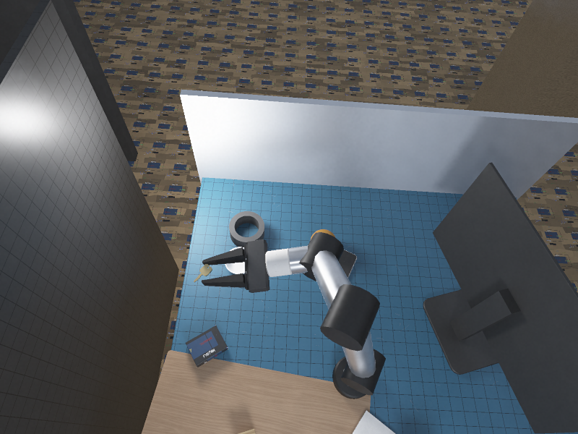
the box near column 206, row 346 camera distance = 104.1 centimeters
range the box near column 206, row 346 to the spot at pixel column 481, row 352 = 76.2 centimeters
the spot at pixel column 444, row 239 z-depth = 111.9 centimeters
